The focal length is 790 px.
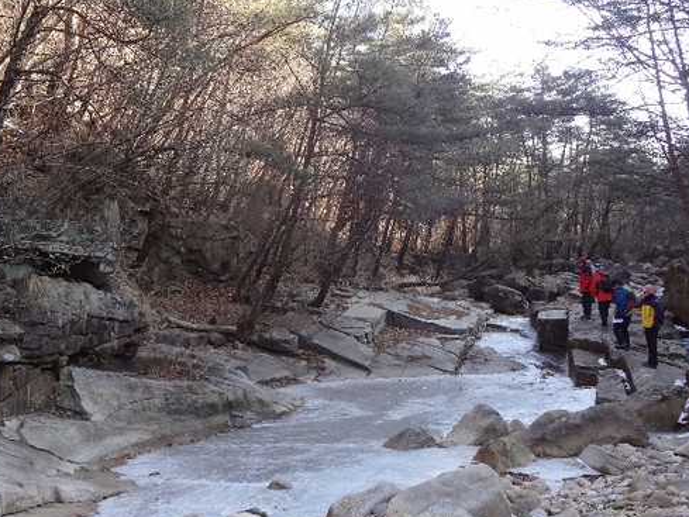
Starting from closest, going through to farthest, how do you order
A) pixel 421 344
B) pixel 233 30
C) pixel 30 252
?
pixel 30 252 < pixel 233 30 < pixel 421 344

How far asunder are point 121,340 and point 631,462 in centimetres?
714

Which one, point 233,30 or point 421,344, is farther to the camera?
point 421,344

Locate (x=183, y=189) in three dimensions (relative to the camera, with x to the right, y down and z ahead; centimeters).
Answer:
(-394, -169, 1935)

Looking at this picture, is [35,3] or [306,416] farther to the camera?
[306,416]

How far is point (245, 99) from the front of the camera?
19.6m

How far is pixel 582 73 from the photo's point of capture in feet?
43.2

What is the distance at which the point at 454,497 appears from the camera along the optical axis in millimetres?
6112

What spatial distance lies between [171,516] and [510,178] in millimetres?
26580

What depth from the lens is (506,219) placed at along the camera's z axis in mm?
29962

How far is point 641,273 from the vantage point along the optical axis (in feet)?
107

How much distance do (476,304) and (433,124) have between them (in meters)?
9.22

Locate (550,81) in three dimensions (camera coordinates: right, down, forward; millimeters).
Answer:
(8563, -7388, 32620)

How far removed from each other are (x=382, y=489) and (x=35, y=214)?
261 inches

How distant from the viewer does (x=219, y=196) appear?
21.0m

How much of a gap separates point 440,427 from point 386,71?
8.83 meters

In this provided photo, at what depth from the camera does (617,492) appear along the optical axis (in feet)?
23.5

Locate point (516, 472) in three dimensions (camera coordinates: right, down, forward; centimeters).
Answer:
(185, 230, 840)

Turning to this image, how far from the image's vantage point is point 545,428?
9.63 m

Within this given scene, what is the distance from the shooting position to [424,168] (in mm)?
22428

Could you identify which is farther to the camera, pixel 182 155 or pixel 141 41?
pixel 182 155

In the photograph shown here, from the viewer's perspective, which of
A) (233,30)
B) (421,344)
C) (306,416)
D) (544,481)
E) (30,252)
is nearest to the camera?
(544,481)

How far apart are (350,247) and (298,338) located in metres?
4.53
